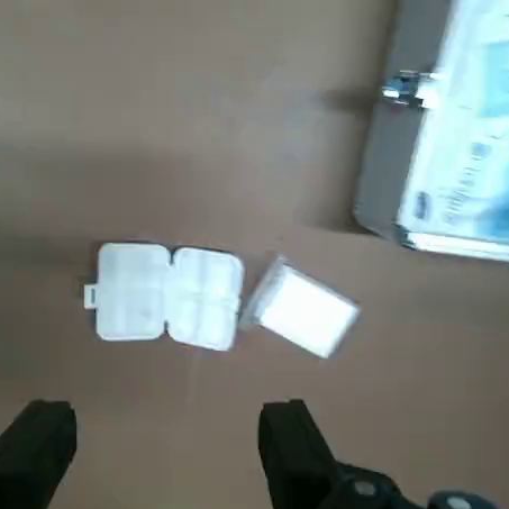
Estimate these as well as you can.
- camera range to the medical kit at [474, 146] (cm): 37.0
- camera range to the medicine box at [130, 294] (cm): 48.4
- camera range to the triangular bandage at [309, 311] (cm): 49.3
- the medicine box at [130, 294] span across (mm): 104
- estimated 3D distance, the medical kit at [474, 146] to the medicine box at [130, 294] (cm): 35.8
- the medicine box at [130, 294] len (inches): 6.8
